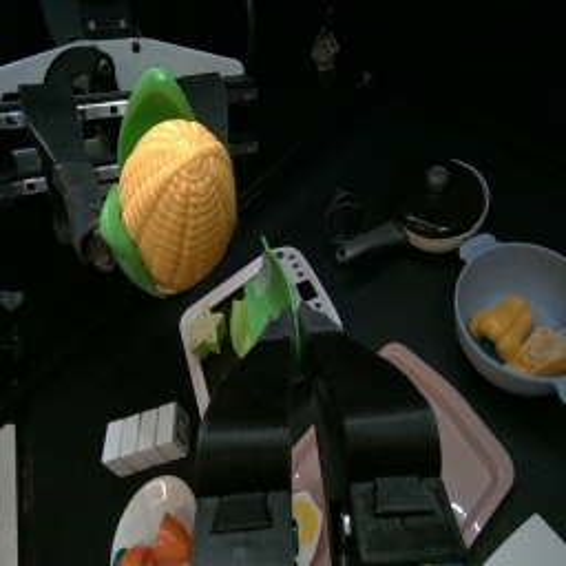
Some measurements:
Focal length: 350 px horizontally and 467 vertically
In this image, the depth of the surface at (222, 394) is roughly eighty-three millimetres.
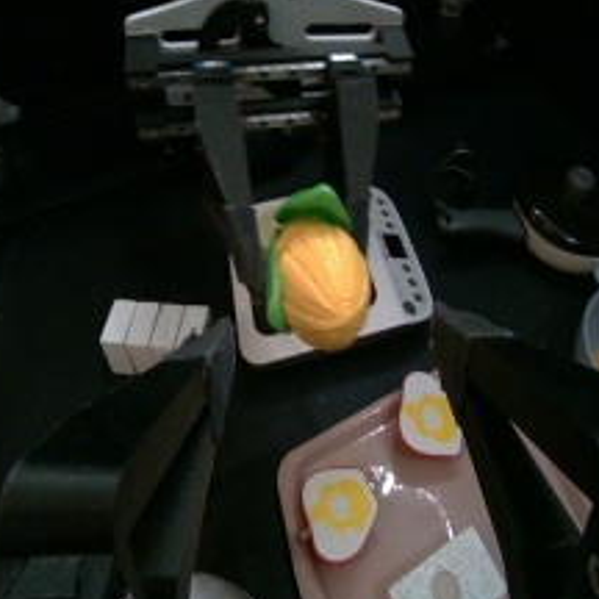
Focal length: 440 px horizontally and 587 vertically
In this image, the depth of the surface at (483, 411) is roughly one hundred nineteen millimetres.
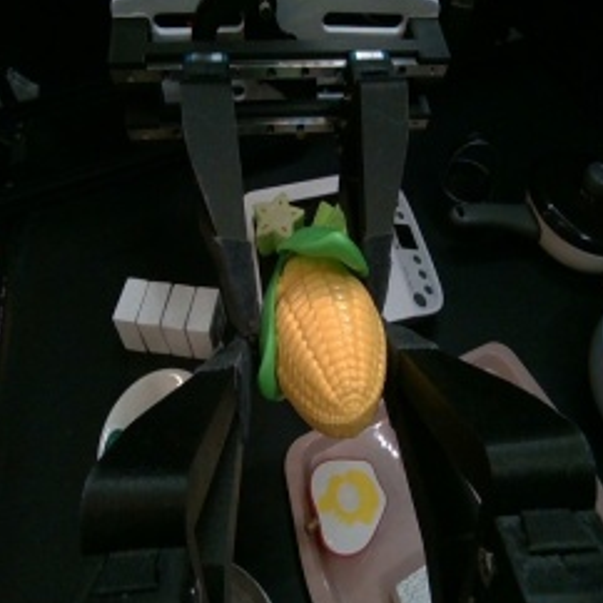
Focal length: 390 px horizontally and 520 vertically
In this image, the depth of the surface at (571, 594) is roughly sixty-four millimetres.
